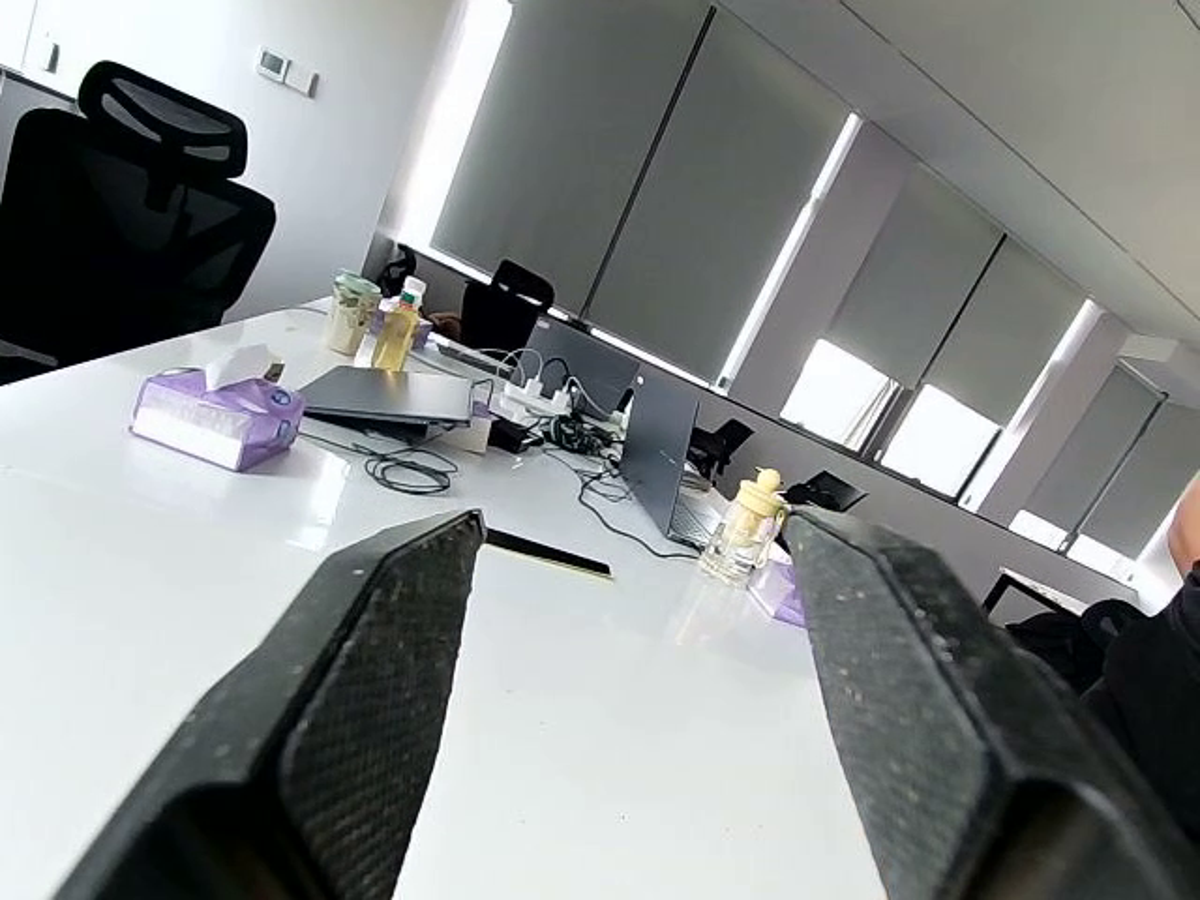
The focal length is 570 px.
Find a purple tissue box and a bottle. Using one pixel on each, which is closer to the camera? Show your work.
Purple tissue box: pixel (235, 426), depth ≈ 52.9 cm
Bottle: pixel (739, 544), depth ≈ 84.8 cm
Depths: 52.9 < 84.8
Answer: purple tissue box
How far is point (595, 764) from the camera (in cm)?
39.3
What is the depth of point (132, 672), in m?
0.300
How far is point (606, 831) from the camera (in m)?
0.345
